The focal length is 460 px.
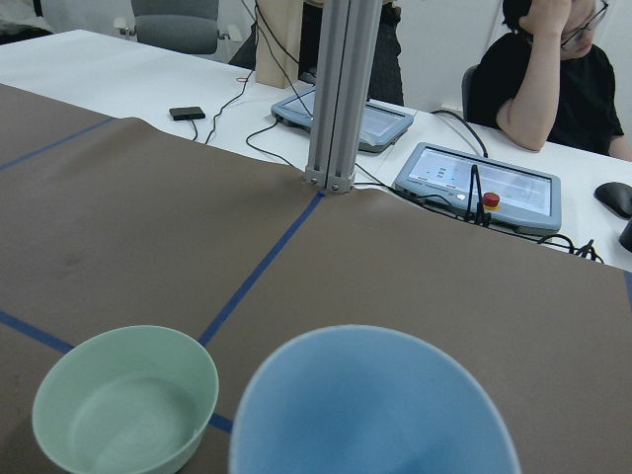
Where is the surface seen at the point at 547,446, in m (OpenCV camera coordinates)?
(0.187, 0.171, 0.366)

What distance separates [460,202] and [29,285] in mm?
633

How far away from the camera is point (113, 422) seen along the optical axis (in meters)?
0.344

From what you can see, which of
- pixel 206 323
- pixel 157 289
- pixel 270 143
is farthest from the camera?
pixel 270 143

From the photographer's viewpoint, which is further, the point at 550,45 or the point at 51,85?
the point at 51,85

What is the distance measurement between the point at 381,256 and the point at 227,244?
18.7 cm

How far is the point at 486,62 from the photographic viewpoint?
1.138 m

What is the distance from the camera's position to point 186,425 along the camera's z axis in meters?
0.345

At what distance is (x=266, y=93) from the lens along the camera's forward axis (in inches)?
44.55

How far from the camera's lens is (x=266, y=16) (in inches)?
40.99

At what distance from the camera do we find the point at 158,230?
1.835 feet

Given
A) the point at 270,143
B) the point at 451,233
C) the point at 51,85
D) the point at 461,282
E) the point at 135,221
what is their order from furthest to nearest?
1. the point at 51,85
2. the point at 270,143
3. the point at 451,233
4. the point at 135,221
5. the point at 461,282

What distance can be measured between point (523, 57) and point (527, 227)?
50.7 centimetres

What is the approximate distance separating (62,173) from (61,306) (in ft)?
0.926

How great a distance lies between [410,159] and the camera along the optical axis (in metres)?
0.916

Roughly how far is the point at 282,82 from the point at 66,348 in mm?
877

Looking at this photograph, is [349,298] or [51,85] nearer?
[349,298]

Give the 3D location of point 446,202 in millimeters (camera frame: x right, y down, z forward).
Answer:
(223, -55, 779)

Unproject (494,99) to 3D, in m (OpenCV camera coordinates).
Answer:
(0.434, -0.332, 1.111)

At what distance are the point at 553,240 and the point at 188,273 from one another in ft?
1.892

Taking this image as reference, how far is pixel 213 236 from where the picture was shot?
558mm

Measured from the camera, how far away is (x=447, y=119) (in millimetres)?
1160

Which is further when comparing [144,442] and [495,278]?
[495,278]
